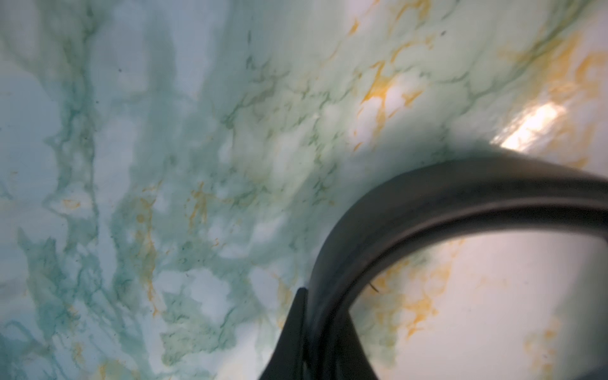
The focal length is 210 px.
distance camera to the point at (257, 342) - 0.112 m.
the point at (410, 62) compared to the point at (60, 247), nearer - The point at (410, 62).
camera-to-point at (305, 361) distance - 0.069 m.
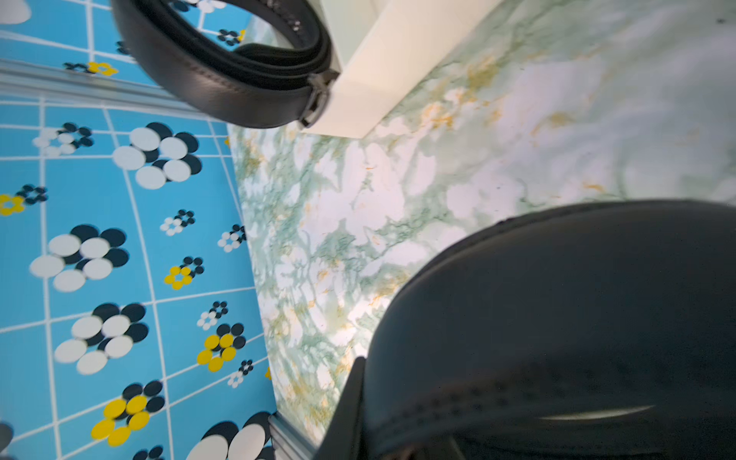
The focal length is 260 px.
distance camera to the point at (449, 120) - 0.197 m.
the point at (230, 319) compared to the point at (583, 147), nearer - The point at (583, 147).
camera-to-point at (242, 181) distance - 0.510 m.
